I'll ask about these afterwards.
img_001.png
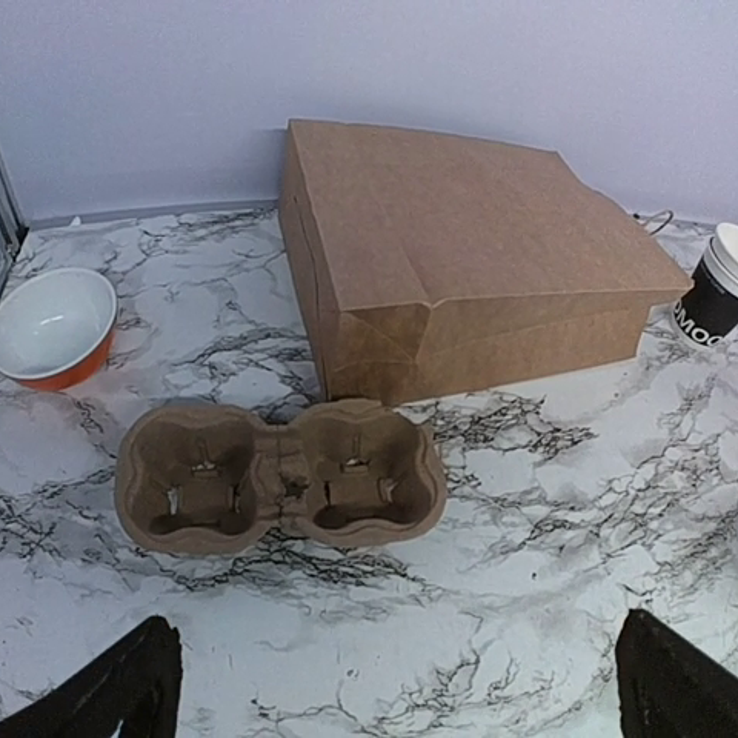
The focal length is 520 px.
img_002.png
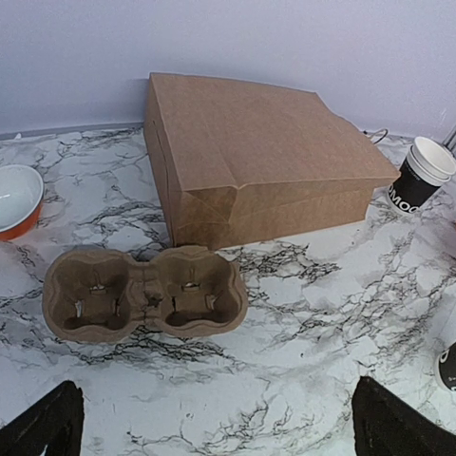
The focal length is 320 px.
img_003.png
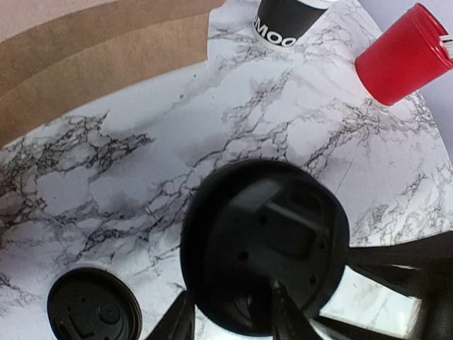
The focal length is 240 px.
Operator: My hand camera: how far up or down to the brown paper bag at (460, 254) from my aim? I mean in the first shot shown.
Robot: Up: 0.7 inches.
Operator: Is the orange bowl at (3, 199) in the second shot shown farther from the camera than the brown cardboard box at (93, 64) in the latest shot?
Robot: Yes.
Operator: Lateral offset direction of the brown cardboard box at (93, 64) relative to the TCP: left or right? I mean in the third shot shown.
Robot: Left.
